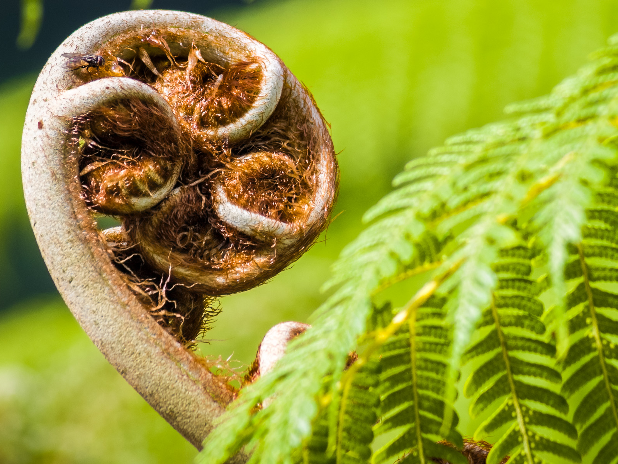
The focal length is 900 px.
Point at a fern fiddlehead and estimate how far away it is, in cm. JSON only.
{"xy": [169, 188], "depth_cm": 16.7}
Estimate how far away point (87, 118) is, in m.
0.16
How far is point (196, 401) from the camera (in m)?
0.15
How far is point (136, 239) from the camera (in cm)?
16.6
